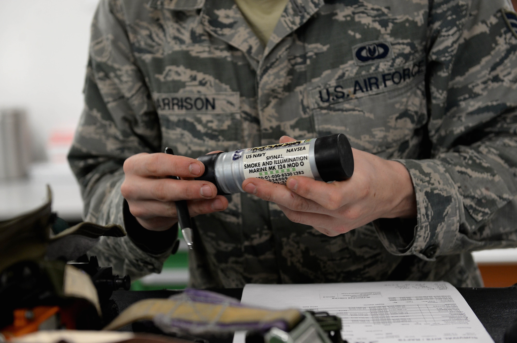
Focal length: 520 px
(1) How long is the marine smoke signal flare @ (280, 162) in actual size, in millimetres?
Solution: About 139 millimetres
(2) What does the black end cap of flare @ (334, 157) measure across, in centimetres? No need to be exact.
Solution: About 4 centimetres
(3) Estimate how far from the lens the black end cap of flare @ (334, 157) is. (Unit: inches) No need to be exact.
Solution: About 18 inches
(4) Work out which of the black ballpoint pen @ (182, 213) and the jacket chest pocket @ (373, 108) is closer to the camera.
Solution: The black ballpoint pen
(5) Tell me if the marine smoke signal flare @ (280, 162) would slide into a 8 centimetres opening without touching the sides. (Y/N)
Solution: Y
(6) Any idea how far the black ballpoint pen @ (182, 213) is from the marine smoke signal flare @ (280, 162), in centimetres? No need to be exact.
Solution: About 13 centimetres
